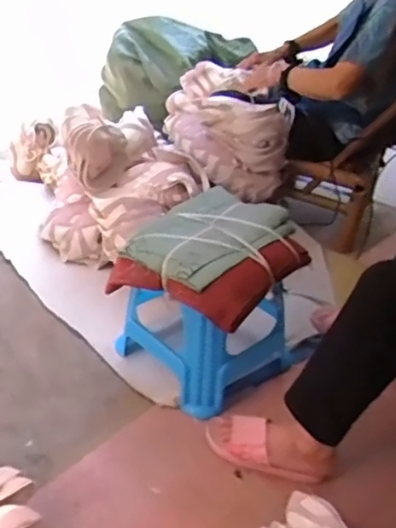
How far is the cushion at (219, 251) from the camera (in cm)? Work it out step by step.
Endpoints: (106, 291), (309, 256)
Actual size: about 43.0 cm
Size in the image = sqrt((309 - 106)^2 + (291 - 256)^2) = 206 px
Focal length: about 600 px
Distance = focal length * actual size / size in the image = 600 * 43.0 / 206 = 125.2 cm
